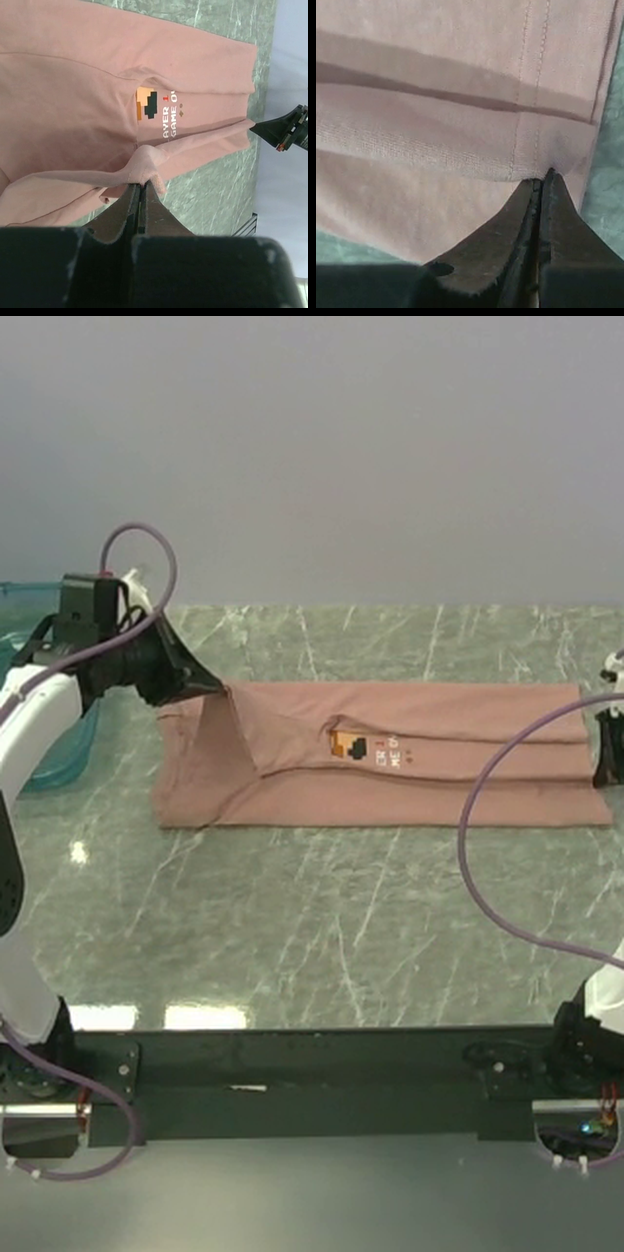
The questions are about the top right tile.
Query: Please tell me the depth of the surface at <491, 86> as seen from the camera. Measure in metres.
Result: 0.161 m.
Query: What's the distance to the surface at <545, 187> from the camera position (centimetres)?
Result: 12.7 cm.
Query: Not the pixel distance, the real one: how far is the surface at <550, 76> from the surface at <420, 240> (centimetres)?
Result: 8.9 cm.
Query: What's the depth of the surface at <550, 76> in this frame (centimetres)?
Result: 15.1 cm.
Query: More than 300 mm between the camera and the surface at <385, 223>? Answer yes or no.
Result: No.
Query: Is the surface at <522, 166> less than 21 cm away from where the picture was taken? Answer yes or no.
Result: Yes.
